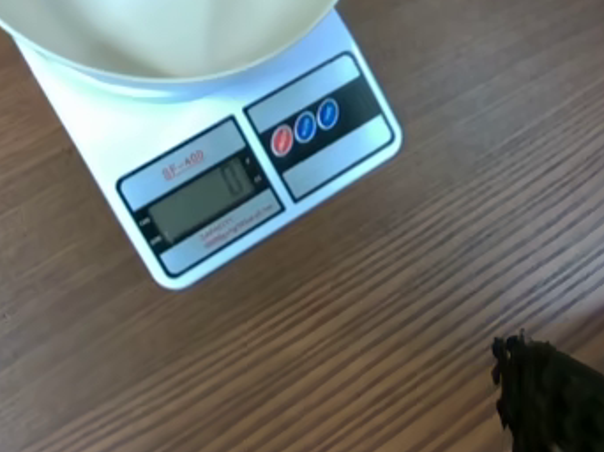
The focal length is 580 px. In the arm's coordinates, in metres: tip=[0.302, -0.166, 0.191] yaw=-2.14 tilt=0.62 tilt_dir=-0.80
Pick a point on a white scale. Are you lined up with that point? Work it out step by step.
White scale: at (216, 163)
Where the gripper would land, going straight down: (180, 288)
Error right in the image ~ 0.016 m
Error up in the image ~ 0.061 m
Image right, in the arm's axes = (cos(yaw), sin(yaw)) = (cos(-2.14), sin(-2.14)) = (-0.539, -0.842)
Image up, in the arm's axes = (-sin(yaw), cos(yaw)) = (0.842, -0.539)
Move = error right * image right + error up * image up = 0.016 * (-0.539, -0.842) + 0.061 * (0.842, -0.539) = (0.043, -0.046) m
New position = tip + move = (0.302, -0.166) + (0.043, -0.046) = (0.345, -0.212) m
Length of the move = sqrt(0.043**2 + (-0.046)**2) = 0.063 m
Lined up (within 0.02 m)? 0.063 >= 0.02, so no
